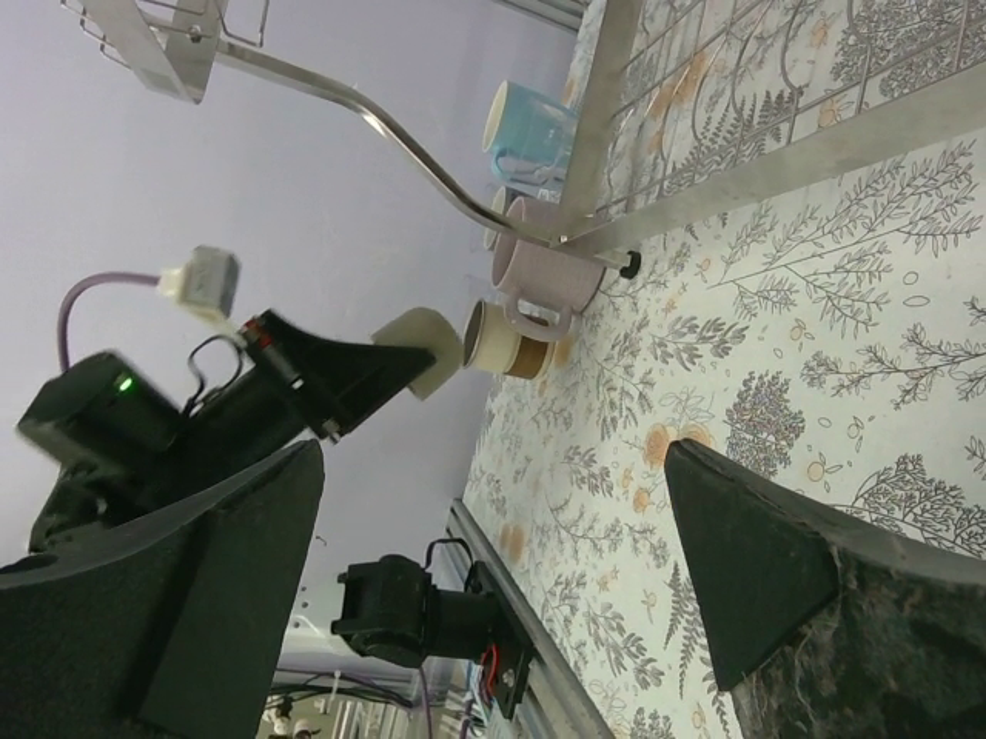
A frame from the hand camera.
### Give the distance from the end effector fingertips to the lilac mug. Tell me briefly.
41.6 cm away.

